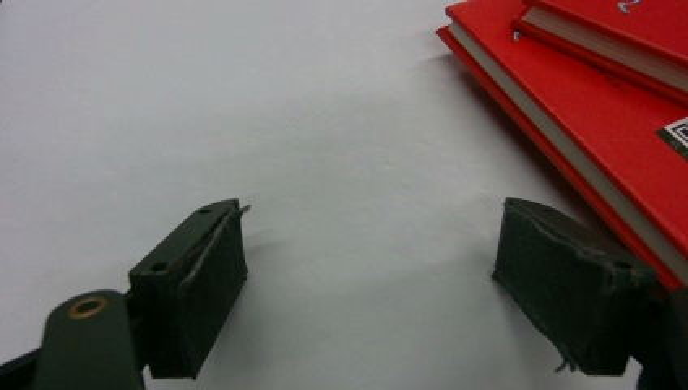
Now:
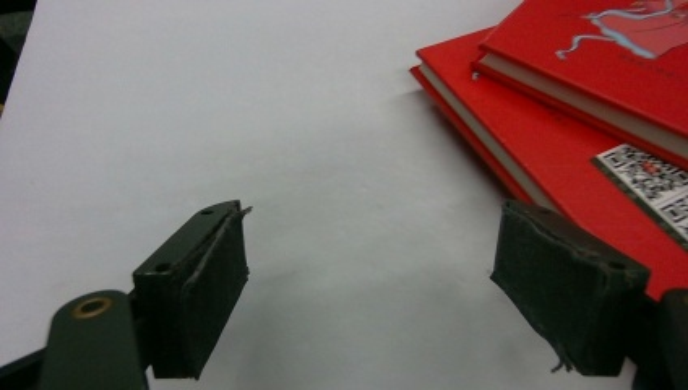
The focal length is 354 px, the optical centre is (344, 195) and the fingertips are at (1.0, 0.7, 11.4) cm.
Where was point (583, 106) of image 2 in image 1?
[647, 69]
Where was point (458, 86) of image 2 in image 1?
[496, 48]
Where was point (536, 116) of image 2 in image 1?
[589, 81]
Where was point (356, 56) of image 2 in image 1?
[375, 16]
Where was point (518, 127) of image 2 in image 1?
[569, 94]
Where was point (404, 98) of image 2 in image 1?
[431, 64]
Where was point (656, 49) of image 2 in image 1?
out of view
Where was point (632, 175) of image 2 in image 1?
out of view
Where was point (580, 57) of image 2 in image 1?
[646, 10]
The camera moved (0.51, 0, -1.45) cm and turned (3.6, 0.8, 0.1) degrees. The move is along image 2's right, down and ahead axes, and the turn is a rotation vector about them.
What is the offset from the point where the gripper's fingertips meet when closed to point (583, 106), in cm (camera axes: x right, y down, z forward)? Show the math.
Same point in image 1: (647, 69)
Lens distortion: small
Without the rotation = (647, 69) rotated by (-3.6, -0.8, -0.1) degrees = (632, 94)
Disparity in x = 632 - 583 = 49 px
Pixels from centre = 632 - 344 = 288 px
Depth = (focal length × move right - pixels from centre × move ahead) / disparity = (354 × 0.51 - 288 × (-1.45)) / 49 = (180.54 - (-417.6)) / 49 = 598.14 / 49 = 12.2 cm
Right of the camera = (x - centre x) × depth / focal length = (583 - 344) × 12.2 / 354 = 8.2 cm
Down from the camera = (y - centre y) × depth / focal length = (106 - 195) × 12.2 / 354 = -3.1 cm
From the fingertips = (right, down, depth) - fingertips = (8.2, -3.1, 12.2) - (1.0, 0.7, 11.4) = (7.2, -3.8, 0.8) cm
If I closed now, would that point be between the fingertips? no
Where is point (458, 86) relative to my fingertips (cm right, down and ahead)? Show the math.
Same point in image 1: (496, 48)
Lens distortion: small
Without the rotation = (496, 48) rotated by (-3.6, -0.8, -0.1) degrees = (486, 74)
Disparity in x = 486 - 458 = 28 px
Pixels from centre = 486 - 344 = 142 px
Depth = (focal length × move right - pixels from centre × move ahead) / disparity = (354 × 0.51 - 142 × (-1.45)) / 28 = (180.54 - (-205.9)) / 28 = 386.44 / 28 = 13.8 cm
Right of the camera = (x - centre x) × depth / focal length = (458 - 344) × 13.8 / 354 = 4.4 cm
Down from the camera = (y - centre y) × depth / focal length = (86 - 195) × 13.8 / 354 = -4.2 cm
From the fingertips = (right, down, depth) - fingertips = (4.4, -4.2, 13.8) - (1.0, 0.7, 11.4) = (3.4, -4.9, 2.4) cm
If I closed now, would that point be between the fingertips? no
